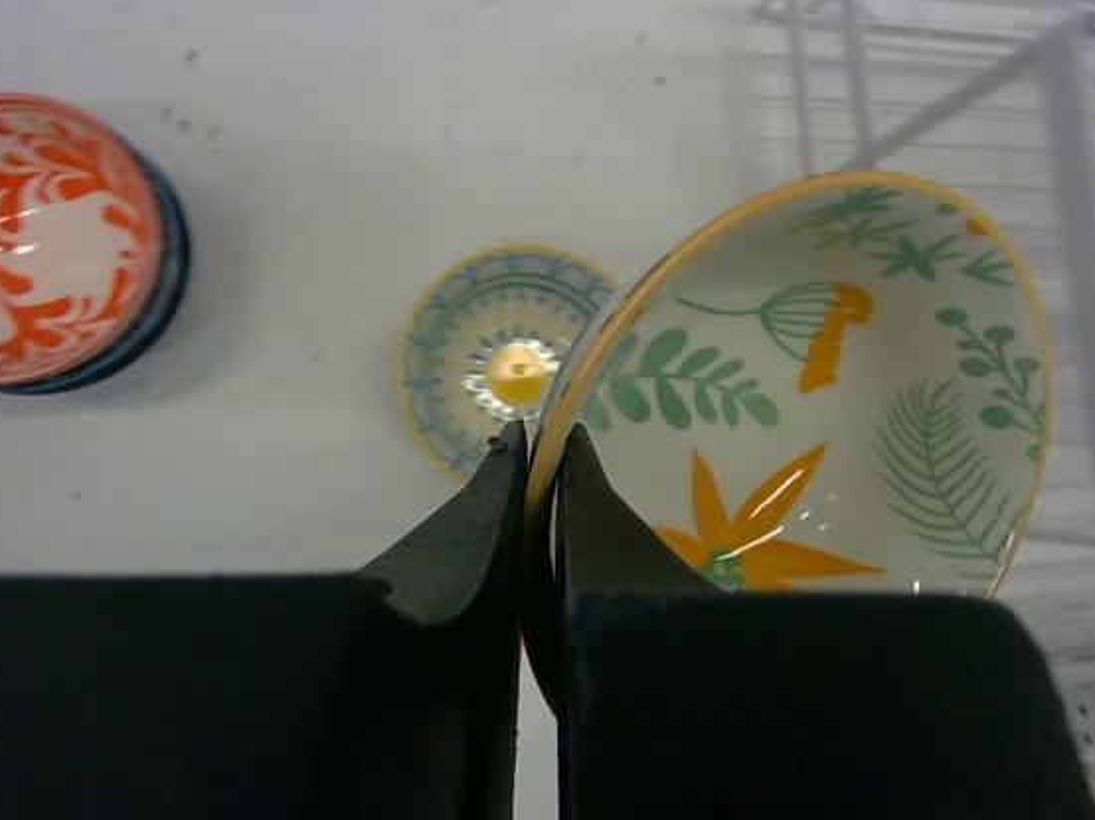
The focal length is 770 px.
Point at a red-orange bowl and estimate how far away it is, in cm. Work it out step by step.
Pixel: (34, 238)
Edges: (64, 103), (64, 388)
Span in the image = 388 - 103 = 285 px
Physical span ≈ 11.4 cm
Distance from the camera = focal length × physical span / span in the image = 770 × 11.4 / 285 = 30.8 cm
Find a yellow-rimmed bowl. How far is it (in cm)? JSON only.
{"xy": [831, 364], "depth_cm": 18.8}
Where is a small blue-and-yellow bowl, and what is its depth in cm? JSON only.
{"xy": [479, 360], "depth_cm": 40.9}
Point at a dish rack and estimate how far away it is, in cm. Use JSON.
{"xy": [1056, 109], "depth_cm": 22.3}
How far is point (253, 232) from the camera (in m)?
0.397
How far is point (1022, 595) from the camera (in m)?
0.473
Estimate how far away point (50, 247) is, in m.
0.340
